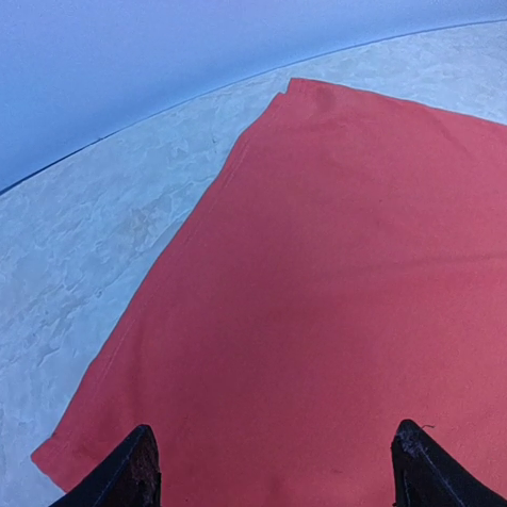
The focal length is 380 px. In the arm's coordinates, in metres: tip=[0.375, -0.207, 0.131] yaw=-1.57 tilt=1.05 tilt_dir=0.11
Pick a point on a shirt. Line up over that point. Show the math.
Shirt: pixel (375, 266)
Going straight down, the gripper lands at: (313, 459)
Offset right in the image ≈ 0.050 m
Offset up in the image ≈ 0.120 m
Image right, in the arm's axes = (cos(yaw), sin(yaw)) = (cos(-1.57), sin(-1.57)) = (0.001, -1.000)
Image up, in the arm's axes = (-sin(yaw), cos(yaw)) = (1.000, 0.001)
Move = offset right × image right + offset up × image up = 0.050 × (0.001, -1.000) + 0.120 × (1.000, 0.001) = (0.120, -0.050) m
Goal = tip + move = (0.375, -0.207) + (0.120, -0.050) = (0.495, -0.257) m
Distance to move = √(0.120² + (-0.050)²) = 0.130 m
Lined up before moving (within 0.02 m)? 0.130 ≥ 0.02, so no
